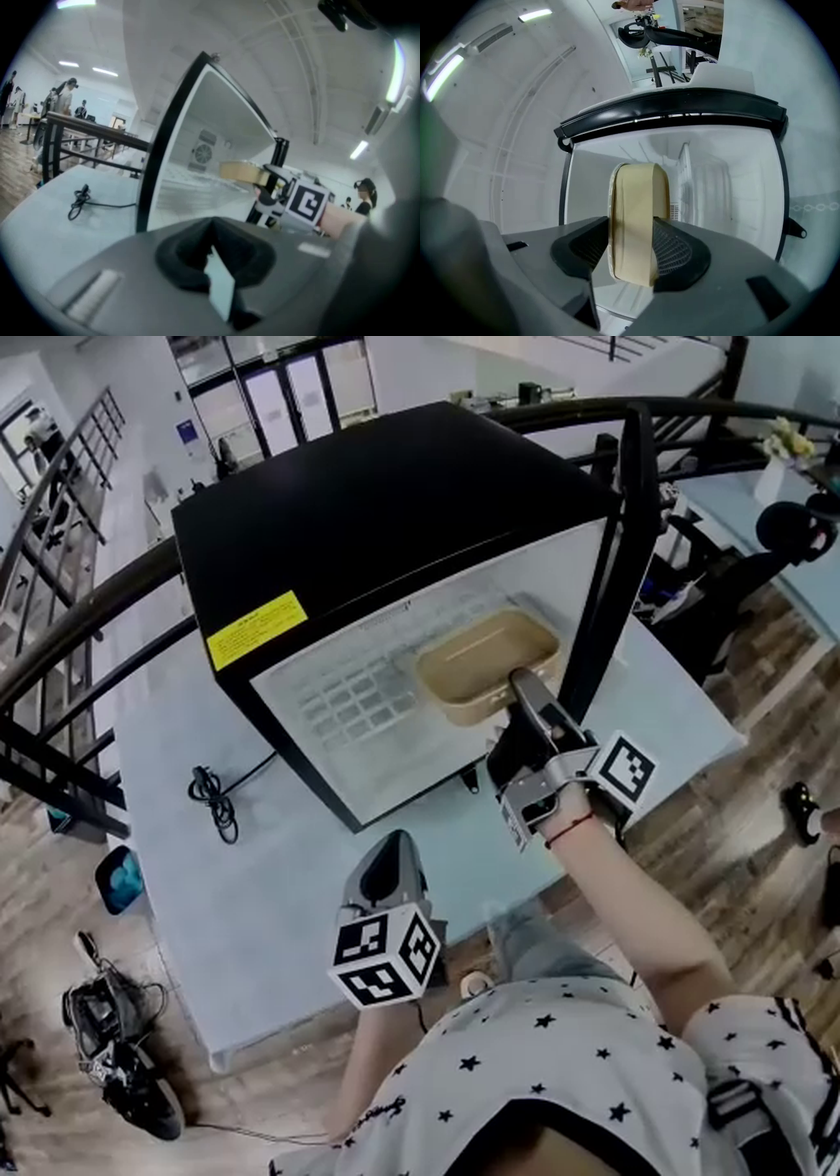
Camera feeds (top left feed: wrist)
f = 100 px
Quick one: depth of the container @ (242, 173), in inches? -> approx. 8.4 in
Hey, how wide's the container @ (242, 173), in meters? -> approx. 0.047 m
